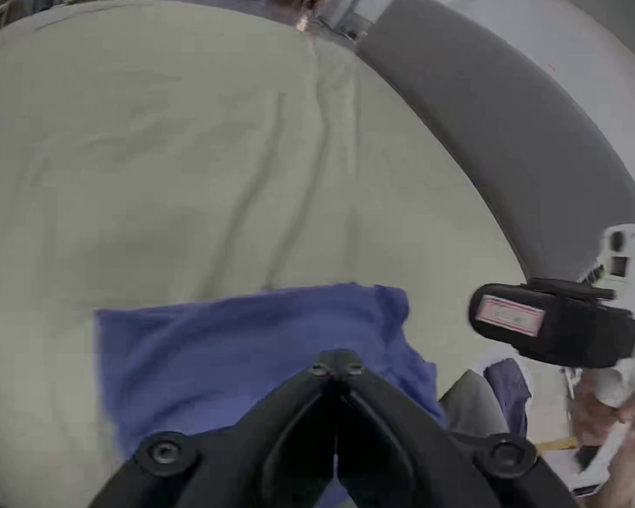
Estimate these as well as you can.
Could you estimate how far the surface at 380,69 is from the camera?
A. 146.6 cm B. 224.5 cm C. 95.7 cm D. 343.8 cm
C. 95.7 cm
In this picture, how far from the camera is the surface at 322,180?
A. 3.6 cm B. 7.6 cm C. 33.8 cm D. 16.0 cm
C. 33.8 cm
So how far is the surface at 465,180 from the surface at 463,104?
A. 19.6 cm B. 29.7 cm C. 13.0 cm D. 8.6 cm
B. 29.7 cm
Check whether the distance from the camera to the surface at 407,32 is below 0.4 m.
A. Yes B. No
B. No
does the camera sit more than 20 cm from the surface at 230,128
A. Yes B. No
A. Yes
